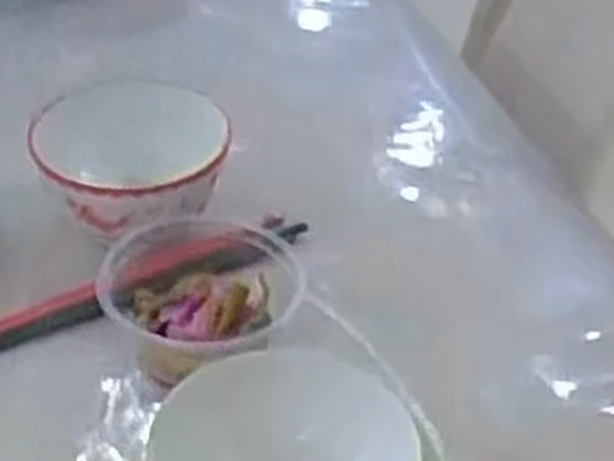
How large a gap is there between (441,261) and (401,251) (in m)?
0.03

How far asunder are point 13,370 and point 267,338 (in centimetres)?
15.6

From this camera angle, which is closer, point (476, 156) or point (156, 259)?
point (156, 259)

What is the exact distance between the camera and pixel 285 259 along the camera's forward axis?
69.1 centimetres

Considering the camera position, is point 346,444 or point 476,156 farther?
point 476,156

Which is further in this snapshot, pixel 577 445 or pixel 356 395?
pixel 577 445

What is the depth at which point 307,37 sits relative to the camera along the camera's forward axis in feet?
3.38

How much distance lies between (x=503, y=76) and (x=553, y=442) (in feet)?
2.16

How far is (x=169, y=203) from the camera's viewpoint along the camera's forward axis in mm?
699

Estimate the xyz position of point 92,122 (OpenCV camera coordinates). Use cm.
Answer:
(-14.1, -7.1, 76.7)

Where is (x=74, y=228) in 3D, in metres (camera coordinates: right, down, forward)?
(-0.146, -0.001, 0.733)

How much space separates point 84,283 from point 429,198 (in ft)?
0.80

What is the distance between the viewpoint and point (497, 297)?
30.02 inches

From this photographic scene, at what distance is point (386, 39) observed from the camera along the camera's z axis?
0.96 meters

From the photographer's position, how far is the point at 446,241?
0.78 m

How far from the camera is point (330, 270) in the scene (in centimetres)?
74.8

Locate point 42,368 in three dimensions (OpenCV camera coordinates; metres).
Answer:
(-0.151, 0.079, 0.663)

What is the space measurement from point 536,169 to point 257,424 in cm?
34.9

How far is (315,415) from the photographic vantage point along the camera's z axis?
22.70 inches

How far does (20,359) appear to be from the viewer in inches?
26.27

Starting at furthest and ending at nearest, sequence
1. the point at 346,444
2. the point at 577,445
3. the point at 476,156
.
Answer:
the point at 476,156
the point at 577,445
the point at 346,444

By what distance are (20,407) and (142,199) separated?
0.14 metres

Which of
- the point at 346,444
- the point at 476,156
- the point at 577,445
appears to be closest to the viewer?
the point at 346,444
